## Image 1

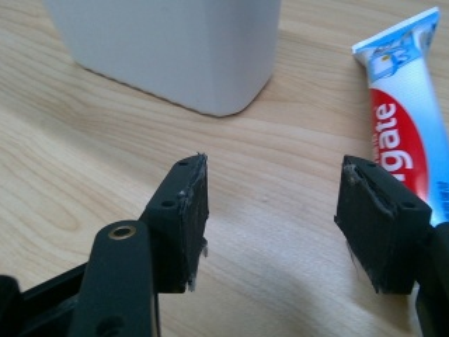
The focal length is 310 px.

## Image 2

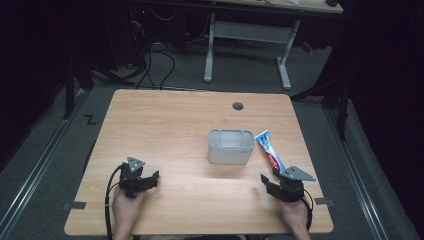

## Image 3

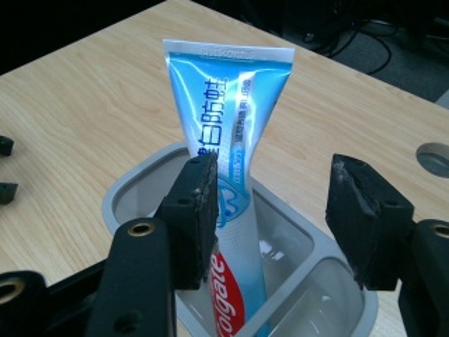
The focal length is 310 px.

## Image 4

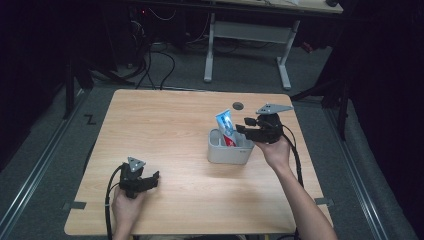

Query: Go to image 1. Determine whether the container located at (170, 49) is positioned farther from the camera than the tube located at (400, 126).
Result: Yes.
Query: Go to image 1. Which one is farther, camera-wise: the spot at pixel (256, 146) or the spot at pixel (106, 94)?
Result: The spot at pixel (106, 94).
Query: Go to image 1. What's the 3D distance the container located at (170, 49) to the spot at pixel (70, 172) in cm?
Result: 8.5 cm.
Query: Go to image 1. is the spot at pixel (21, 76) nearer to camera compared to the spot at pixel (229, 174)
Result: No.
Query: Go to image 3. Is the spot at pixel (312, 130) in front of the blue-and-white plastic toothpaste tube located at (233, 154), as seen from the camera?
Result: No.
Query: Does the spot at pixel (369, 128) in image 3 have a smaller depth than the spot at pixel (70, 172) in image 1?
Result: No.
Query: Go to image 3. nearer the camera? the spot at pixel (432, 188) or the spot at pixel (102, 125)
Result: The spot at pixel (432, 188).
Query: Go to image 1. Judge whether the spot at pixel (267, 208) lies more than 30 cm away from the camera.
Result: No.
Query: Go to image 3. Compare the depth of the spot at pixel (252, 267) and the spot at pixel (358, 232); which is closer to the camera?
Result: The spot at pixel (358, 232).
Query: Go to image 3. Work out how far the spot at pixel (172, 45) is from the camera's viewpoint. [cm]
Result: 13.9 cm.
